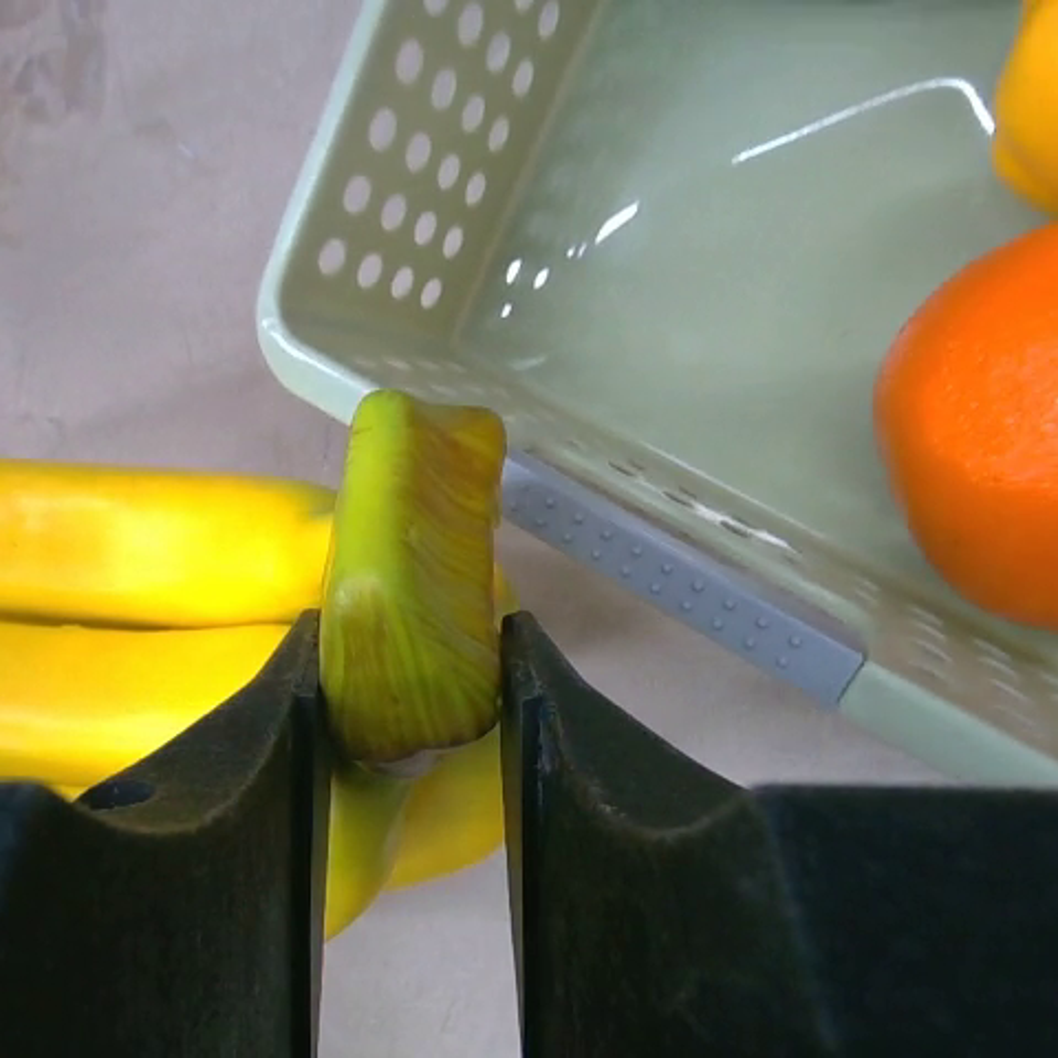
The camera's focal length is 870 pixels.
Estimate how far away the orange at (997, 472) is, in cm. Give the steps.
Physical span ≈ 6.7 cm
Opposite edges: (997, 250), (997, 613)
Span in the image = 613 - 250 = 363 px
Depth = focal length * physical span / span in the image = 870 * 6.7 / 363 = 16.1 cm
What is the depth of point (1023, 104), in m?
0.154
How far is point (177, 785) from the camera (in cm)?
7.7
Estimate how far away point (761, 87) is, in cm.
21.4
